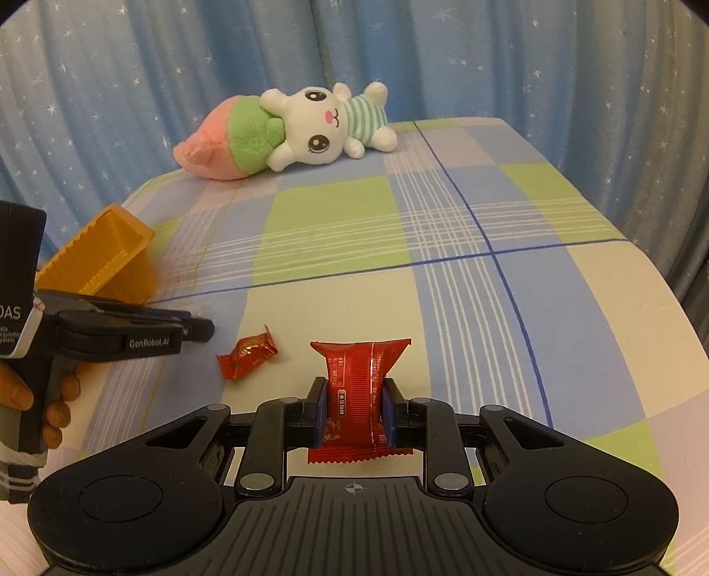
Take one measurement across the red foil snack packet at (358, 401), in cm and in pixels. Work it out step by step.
True size ≈ 5.0 cm
Opposite edges: (358, 342), (359, 460)
Apparent size = √((359 − 358)² + (460 − 342)²) = 118 px
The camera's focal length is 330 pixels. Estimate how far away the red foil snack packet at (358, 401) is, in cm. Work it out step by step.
Depth = focal length × true size / apparent size = 330 × 5.0 / 118 = 14.0 cm
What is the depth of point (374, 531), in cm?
4.5
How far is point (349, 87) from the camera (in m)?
0.544
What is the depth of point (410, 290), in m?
0.258
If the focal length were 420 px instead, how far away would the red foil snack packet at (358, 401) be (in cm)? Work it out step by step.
Depth = focal length × true size / apparent size = 420 × 5.0 / 118 = 17.8 cm
